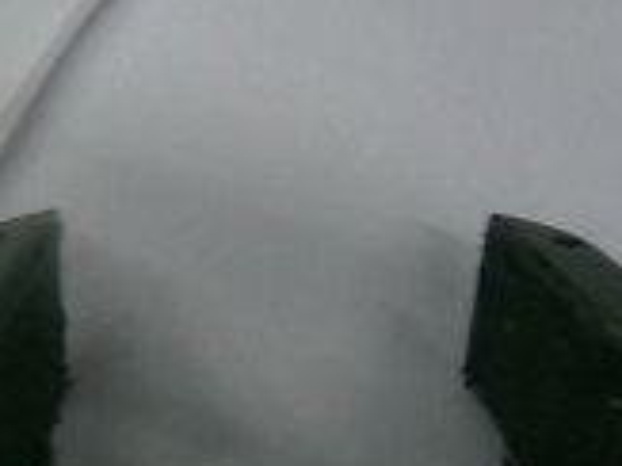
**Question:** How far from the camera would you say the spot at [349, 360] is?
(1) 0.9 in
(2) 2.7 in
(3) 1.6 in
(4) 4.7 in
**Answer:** (4)

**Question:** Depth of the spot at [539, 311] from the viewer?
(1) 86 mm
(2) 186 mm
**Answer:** (1)

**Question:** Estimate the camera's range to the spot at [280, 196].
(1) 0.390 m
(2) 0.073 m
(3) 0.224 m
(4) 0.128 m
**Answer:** (4)

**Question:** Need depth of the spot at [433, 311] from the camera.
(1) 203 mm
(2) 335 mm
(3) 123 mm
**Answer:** (3)

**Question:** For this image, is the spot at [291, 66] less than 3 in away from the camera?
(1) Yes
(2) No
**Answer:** (2)

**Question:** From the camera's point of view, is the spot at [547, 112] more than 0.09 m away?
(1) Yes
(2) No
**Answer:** (1)

